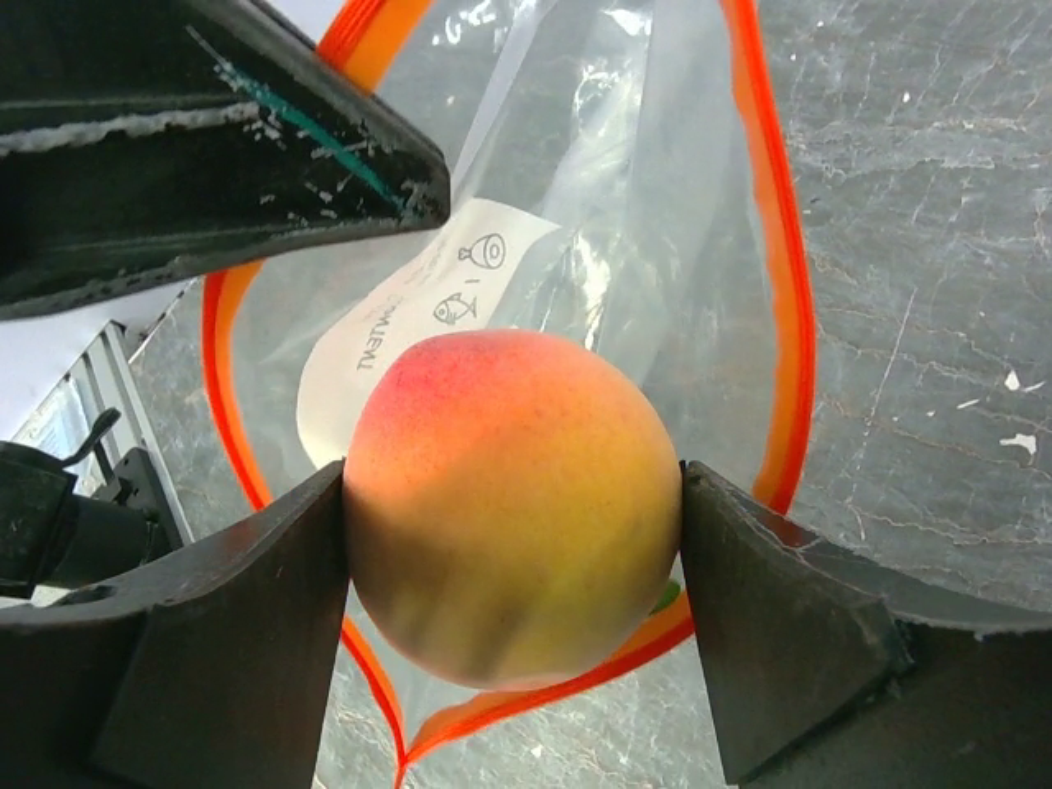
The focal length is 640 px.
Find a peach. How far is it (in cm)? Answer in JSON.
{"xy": [513, 492], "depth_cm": 11.3}
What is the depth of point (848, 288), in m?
0.29
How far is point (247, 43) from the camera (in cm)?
9.1
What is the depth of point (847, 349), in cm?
28.3
